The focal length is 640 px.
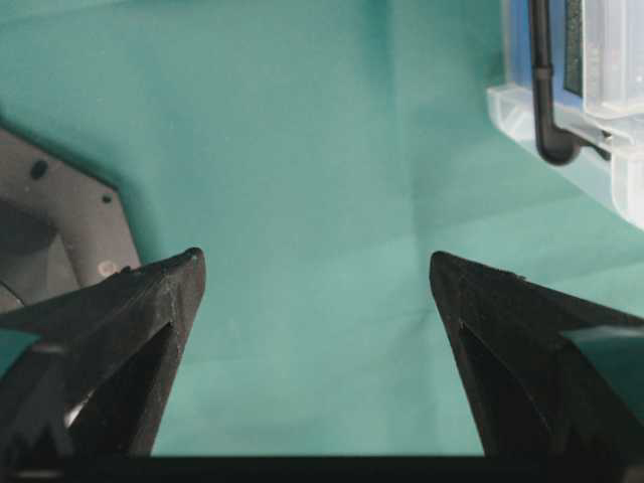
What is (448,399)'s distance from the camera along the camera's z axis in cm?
50.8

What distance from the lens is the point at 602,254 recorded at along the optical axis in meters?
0.47

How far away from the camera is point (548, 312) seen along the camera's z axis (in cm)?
11.1

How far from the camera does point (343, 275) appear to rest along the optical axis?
0.45 meters

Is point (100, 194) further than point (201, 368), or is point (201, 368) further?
point (201, 368)

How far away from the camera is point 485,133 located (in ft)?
1.37

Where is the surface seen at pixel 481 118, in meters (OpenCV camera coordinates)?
(0.110, -0.076, 0.413)

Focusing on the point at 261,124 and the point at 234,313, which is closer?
the point at 261,124

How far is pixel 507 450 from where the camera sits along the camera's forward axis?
122mm

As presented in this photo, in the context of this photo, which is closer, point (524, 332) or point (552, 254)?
point (524, 332)

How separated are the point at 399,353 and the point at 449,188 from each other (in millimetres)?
133

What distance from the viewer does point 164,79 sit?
37.3 cm

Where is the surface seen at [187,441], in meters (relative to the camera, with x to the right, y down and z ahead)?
(-0.094, 0.156, 0.489)

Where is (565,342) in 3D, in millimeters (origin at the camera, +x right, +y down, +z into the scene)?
(39, 16, 98)

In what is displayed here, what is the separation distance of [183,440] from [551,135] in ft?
1.13

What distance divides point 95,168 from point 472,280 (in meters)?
0.31

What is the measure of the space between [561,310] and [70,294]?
0.09m

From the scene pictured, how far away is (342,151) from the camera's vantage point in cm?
40.7

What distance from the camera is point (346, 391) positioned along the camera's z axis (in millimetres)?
489

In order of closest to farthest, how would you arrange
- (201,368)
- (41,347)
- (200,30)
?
(41,347) < (200,30) < (201,368)

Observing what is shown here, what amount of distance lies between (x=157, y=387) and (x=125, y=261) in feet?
0.92

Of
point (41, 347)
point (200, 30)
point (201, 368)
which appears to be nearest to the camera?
point (41, 347)

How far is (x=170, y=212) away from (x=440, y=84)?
0.19 metres
